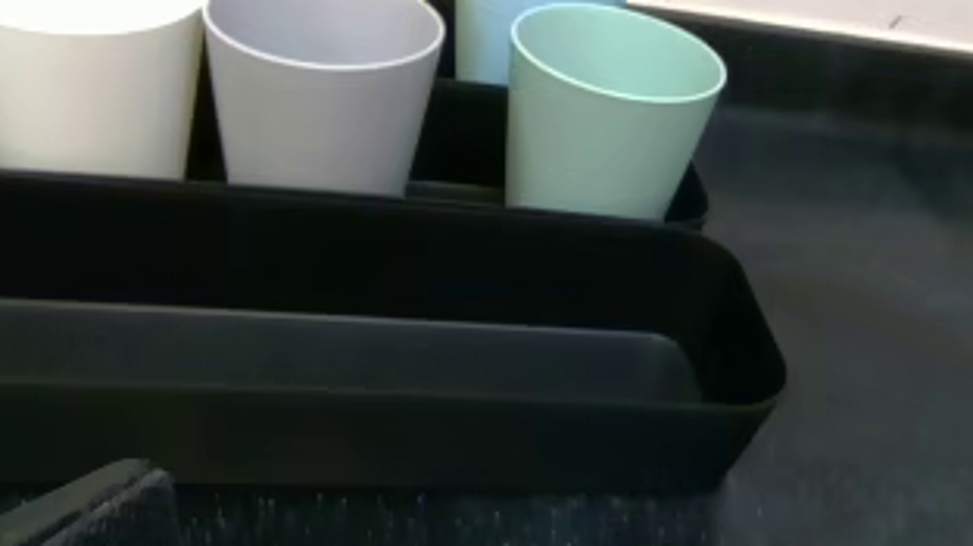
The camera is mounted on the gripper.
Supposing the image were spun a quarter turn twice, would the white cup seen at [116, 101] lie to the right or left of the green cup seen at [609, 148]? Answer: right
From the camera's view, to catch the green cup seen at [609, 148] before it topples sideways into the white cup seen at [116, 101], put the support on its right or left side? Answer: left
